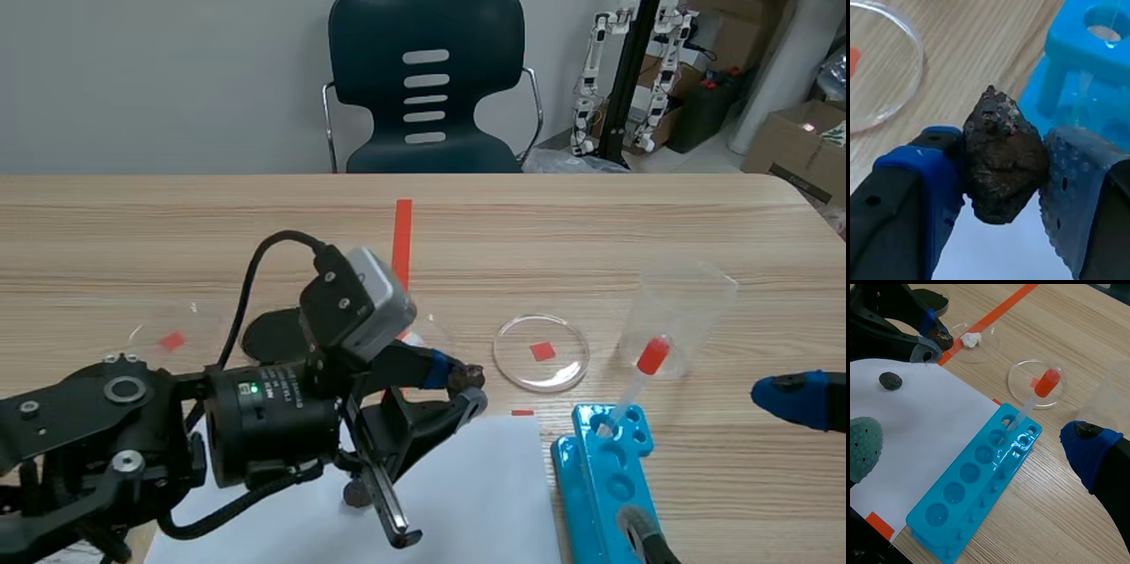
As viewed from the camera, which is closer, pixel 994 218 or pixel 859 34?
pixel 994 218

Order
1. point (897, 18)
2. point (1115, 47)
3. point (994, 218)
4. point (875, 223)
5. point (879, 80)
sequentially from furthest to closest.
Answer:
point (897, 18)
point (879, 80)
point (1115, 47)
point (994, 218)
point (875, 223)

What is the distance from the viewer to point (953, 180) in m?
0.13

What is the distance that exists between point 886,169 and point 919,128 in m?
0.13

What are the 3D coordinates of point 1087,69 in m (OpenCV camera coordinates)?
(0.035, -0.026, 0.187)

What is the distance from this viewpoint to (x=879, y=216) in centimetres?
9.5

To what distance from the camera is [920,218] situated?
115mm

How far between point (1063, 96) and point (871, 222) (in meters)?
0.17

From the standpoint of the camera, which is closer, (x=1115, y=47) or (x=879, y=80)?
(x=1115, y=47)

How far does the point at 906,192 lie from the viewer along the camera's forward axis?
10.4 cm

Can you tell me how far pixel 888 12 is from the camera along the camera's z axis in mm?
286

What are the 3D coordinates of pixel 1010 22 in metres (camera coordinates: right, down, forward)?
(0.011, -0.067, 0.291)

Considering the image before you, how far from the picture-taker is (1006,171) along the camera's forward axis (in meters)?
0.14

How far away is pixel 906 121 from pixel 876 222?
157mm

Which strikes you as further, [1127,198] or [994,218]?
[994,218]

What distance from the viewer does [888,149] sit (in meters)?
0.24

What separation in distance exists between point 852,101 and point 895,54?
0.122ft

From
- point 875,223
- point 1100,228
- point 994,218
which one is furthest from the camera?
point 994,218

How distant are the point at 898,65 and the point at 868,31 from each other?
3.0 cm

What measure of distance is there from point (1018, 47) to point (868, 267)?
21.1 cm

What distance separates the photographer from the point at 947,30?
284 mm

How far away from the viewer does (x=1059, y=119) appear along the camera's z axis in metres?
0.24

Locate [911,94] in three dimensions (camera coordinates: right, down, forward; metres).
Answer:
(-0.040, -0.023, 0.255)
